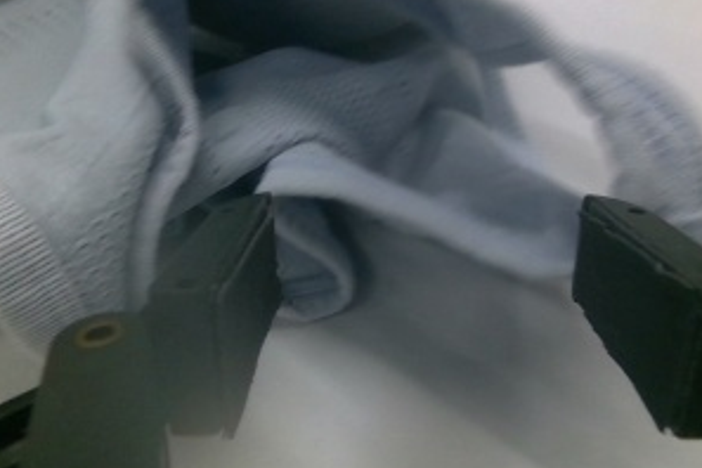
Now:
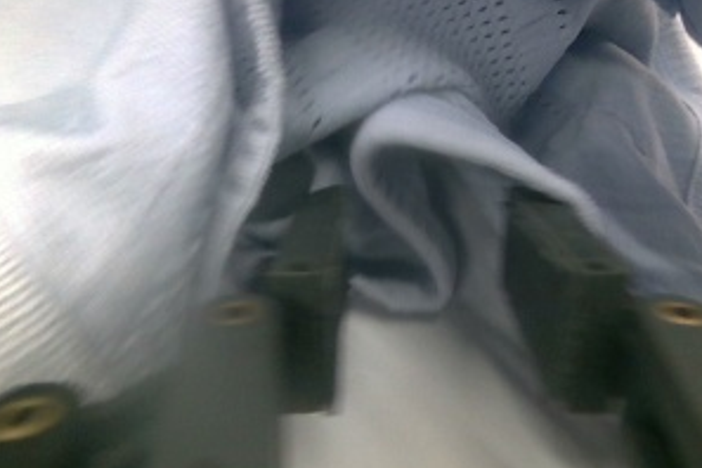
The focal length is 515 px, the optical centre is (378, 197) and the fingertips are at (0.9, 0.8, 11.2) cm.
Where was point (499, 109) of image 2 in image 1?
[368, 159]
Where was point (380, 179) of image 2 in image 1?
[281, 211]
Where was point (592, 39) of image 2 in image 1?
[432, 108]
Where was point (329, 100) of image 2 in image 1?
[226, 154]
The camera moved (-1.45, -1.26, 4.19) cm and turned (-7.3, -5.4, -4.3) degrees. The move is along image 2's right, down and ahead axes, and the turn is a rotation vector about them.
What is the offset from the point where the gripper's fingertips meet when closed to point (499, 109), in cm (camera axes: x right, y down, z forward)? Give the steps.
In image 1: (368, 159)
Lens distortion: small
Without the rotation = (368, 159) rotated by (7.3, 5.4, 4.3) degrees = (422, 93)
Shift in x = 422 - 499 = -77 px
Pixels from centre = 422 - 378 = 44 px
Depth = (focal length × move right - pixels from centre × move ahead) / shift = (515 × (-1.45) - 44 × 4.19) / (-77) = (-746.75 - 184.36) / (-77) = -931.11 / (-77) = 12.1 cm
Right of the camera = (x - centre x) × depth / focal length = (499 - 378) × 12.1 / 515 = 2.8 cm
Down from the camera = (y - centre y) × depth / focal length = (109 - 197) × 12.1 / 515 = -2.1 cm
From the fingertips = (right, down, depth) - fingertips = (2.8, -2.1, 12.1) - (0.9, 0.8, 11.2) = (1.9, -2.9, 0.9) cm
Would closing now pinch that exact spot? no
